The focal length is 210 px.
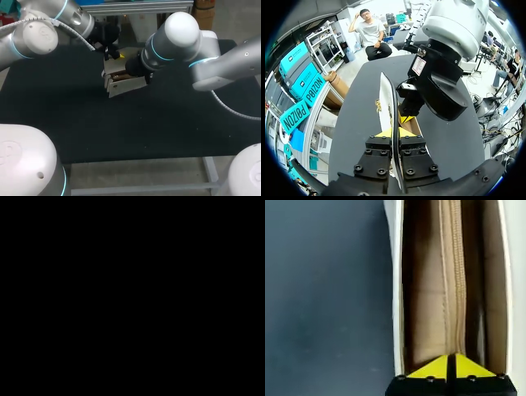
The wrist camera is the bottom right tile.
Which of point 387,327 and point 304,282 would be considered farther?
point 387,327

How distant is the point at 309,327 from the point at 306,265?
0.054 m

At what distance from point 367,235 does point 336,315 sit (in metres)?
0.080

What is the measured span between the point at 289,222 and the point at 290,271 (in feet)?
0.150

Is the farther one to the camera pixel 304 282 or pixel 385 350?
pixel 385 350

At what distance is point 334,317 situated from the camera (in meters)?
0.186

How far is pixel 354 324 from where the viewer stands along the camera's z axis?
0.192 metres

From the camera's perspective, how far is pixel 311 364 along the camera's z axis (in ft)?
0.581

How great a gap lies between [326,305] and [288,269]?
4.9 cm

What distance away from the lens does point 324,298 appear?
0.183 metres

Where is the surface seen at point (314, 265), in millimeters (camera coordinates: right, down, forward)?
(-74, -27, 181)

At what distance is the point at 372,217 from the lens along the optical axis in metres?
0.198

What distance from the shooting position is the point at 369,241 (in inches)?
7.75

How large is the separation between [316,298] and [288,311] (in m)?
0.030

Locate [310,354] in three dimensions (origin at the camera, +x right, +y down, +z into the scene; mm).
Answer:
(-80, 51, 177)

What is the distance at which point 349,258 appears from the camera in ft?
0.627

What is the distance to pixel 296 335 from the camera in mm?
174

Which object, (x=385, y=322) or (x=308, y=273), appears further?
(x=385, y=322)

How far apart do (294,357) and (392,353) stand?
0.313ft

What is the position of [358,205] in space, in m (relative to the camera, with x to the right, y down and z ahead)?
(-0.040, -0.089, 0.193)

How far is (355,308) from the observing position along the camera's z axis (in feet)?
0.631
